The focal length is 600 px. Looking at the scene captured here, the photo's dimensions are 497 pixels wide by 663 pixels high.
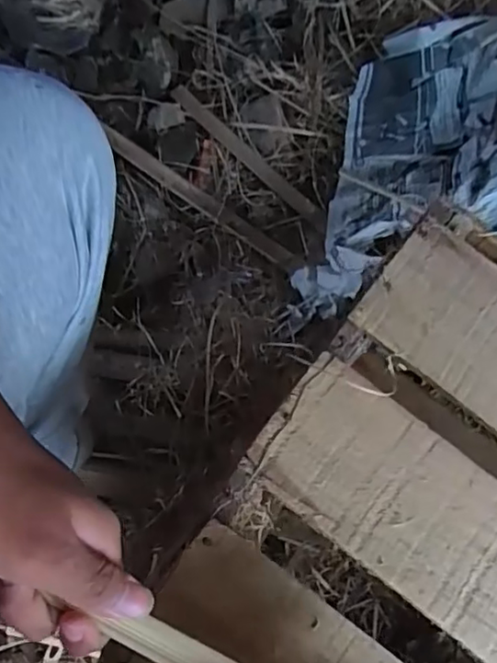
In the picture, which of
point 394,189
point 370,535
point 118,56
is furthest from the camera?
point 118,56

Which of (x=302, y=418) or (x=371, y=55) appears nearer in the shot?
(x=302, y=418)

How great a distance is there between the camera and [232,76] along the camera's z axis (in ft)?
3.257

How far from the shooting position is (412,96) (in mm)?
904

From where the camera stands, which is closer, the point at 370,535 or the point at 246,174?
the point at 370,535

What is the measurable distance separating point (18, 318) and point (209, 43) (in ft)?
2.539

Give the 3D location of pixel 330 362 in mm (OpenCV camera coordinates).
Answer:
(49, 22, 373)

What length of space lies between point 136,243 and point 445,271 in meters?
0.543

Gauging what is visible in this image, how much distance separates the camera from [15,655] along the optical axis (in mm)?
648

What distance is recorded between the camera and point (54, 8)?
90.3 centimetres

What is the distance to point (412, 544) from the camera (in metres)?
0.344

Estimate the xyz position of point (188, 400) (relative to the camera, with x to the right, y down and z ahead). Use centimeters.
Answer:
(-7.5, 8.8, 71.8)

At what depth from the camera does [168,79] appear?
0.975m

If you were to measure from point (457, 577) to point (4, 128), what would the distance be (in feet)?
1.189

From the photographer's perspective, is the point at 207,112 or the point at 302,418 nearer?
the point at 302,418

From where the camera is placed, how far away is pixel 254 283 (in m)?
0.825

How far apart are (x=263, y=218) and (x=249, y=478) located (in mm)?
590

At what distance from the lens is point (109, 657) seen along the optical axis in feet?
1.010

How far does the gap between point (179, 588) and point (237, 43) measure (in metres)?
0.925

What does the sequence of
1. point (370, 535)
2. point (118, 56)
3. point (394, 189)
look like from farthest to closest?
point (118, 56)
point (394, 189)
point (370, 535)

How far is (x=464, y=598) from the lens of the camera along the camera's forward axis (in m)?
0.337

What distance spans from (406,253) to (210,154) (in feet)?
1.956

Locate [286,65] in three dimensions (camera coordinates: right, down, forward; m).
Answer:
(0.053, -0.406, 1.000)
